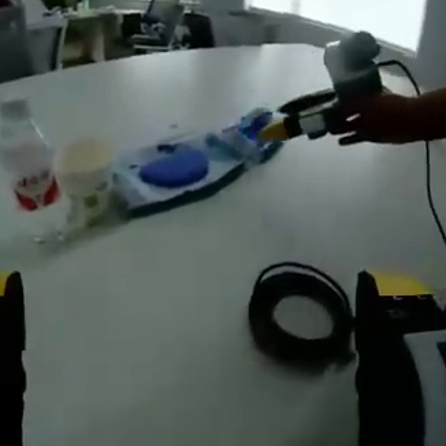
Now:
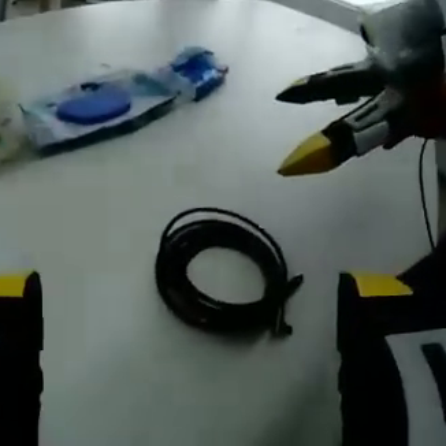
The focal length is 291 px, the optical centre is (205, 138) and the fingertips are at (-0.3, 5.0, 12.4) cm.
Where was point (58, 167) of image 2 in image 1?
[146, 229]
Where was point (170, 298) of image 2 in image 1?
[259, 336]
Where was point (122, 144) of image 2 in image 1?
[202, 207]
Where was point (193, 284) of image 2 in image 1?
[278, 324]
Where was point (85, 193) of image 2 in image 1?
[178, 253]
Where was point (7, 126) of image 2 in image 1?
[103, 190]
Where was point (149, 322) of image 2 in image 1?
[242, 356]
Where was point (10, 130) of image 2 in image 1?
[104, 193]
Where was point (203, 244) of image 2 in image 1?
[285, 292]
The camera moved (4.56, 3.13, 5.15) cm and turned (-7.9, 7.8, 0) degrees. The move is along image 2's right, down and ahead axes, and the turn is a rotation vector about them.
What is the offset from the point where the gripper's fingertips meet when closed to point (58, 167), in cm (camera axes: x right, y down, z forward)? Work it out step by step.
In image 1: (146, 229)
Lens distortion: too large to triangulate
Depth by eye ≈ 29.0 cm
Right of the camera ≈ -16.2 cm
Down from the camera ≈ 3.2 cm
Offset = (right, down, depth) - fingertips = (-16.2, 3.2, 29.0) - (-0.3, 5.0, 12.4) = (-15.9, -1.8, 16.6) cm
Between the fingers? no
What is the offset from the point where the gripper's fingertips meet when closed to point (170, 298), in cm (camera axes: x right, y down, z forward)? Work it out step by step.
In image 1: (259, 336)
Lens distortion: too large to triangulate
Depth by eye ≈ 19.1 cm
Right of the camera ≈ -2.6 cm
Down from the camera ≈ 11.9 cm
Offset = (right, down, depth) - fingertips = (-2.6, 11.9, 19.1) - (-0.3, 5.0, 12.4) = (-2.3, 6.9, 6.7) cm
Between the fingers? no
